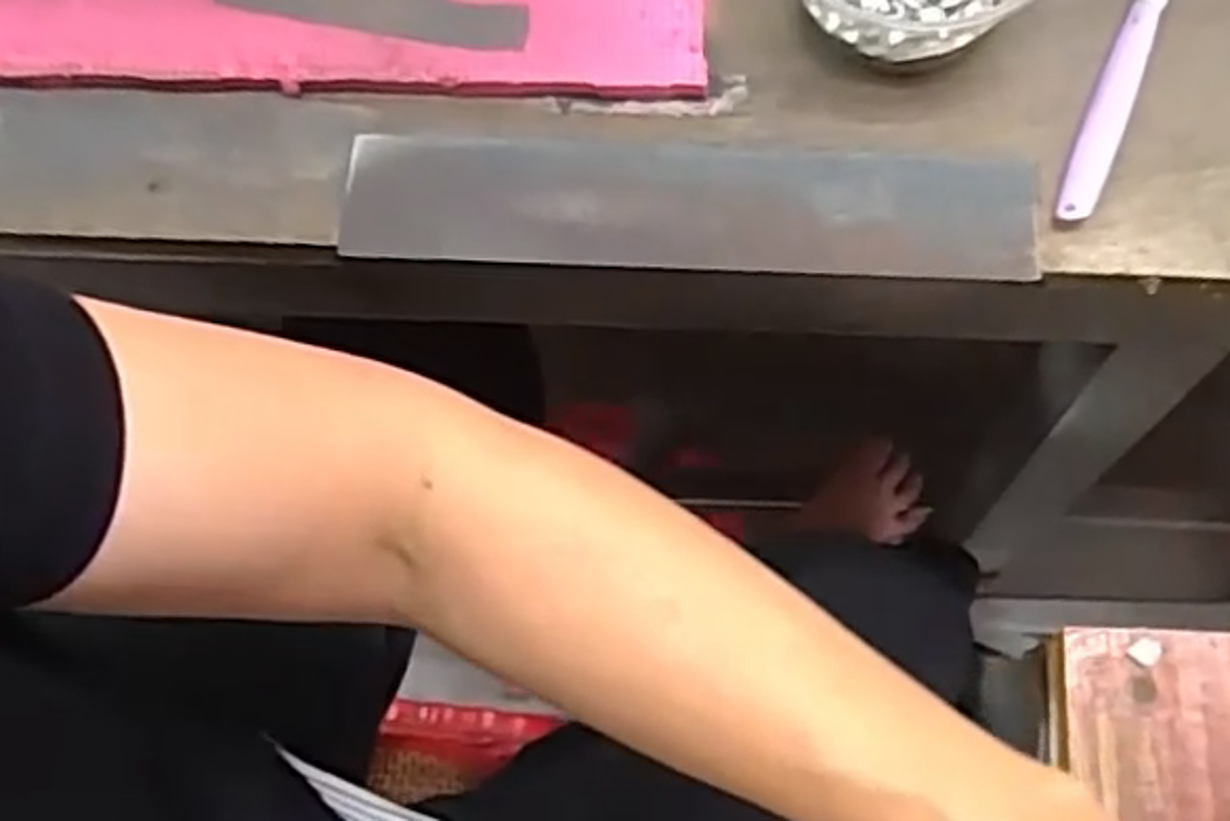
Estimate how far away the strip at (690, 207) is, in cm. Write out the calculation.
Endpoints: (344, 190), (1040, 216)
Physical size: about 25.2 cm
Size in the image = sqrt((1040 - 344)^2 + (216 - 190)^2) = 696 px
Focal length: about 1180 px
Distance from the camera = focal length * physical size / size in the image = 1180 * 25.2 / 696 = 42.7 cm
